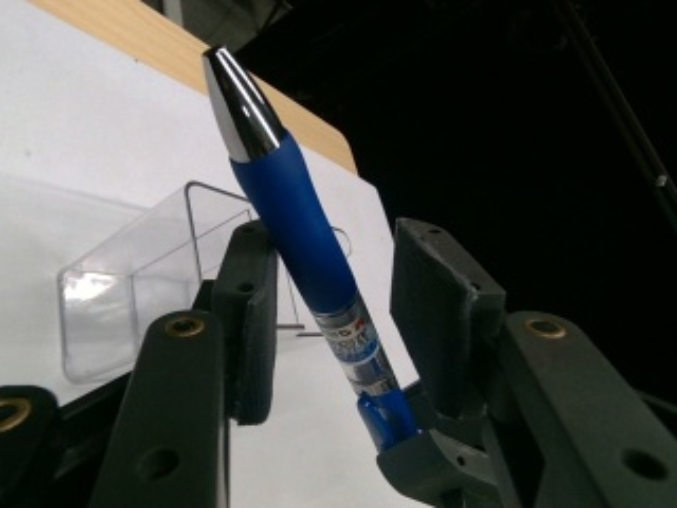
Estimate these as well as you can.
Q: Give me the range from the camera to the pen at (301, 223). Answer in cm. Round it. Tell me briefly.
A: About 9 centimetres from the camera.
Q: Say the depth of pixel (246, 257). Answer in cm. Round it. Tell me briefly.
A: I'd estimate 9 centimetres.
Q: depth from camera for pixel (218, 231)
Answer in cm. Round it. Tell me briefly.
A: Its depth is about 22 centimetres.
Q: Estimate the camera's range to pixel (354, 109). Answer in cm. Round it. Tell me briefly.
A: 136 centimetres, roughly.
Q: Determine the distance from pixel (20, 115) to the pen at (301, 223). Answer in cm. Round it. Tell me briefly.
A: That's roughly 23 centimetres.
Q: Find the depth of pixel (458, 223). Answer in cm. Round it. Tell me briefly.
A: It's roughly 113 centimetres from the lens.
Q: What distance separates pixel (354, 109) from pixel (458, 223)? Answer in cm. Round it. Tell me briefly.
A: My estimate is 48 centimetres.
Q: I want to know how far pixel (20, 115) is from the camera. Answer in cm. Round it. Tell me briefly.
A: Estimated at 24 centimetres.
